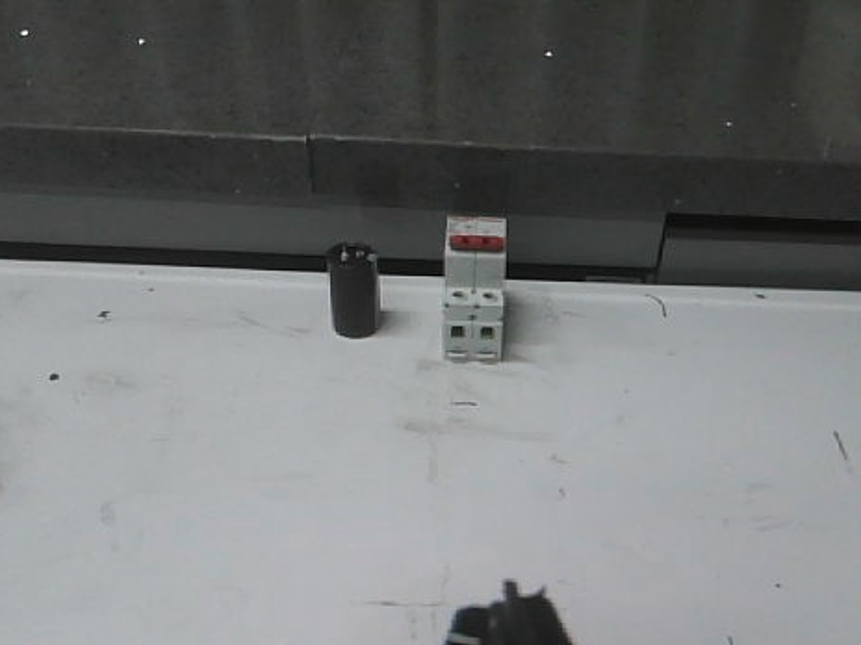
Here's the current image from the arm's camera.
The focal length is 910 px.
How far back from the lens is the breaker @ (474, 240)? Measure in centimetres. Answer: 51.7 centimetres
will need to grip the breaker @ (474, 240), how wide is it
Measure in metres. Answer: 0.035 metres
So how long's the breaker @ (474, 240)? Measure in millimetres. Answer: 83 millimetres
